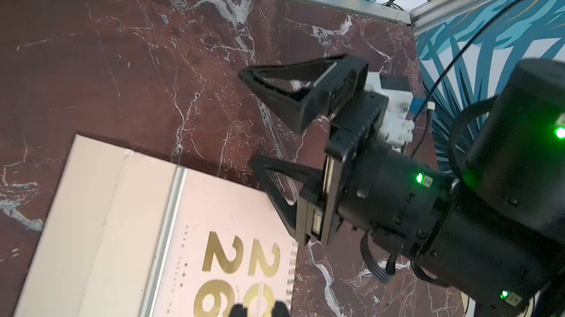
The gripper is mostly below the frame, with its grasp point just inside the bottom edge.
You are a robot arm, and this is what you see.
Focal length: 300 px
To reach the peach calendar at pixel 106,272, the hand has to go left.
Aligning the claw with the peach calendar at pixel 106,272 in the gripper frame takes 4.2 inches left and 3.4 inches down.
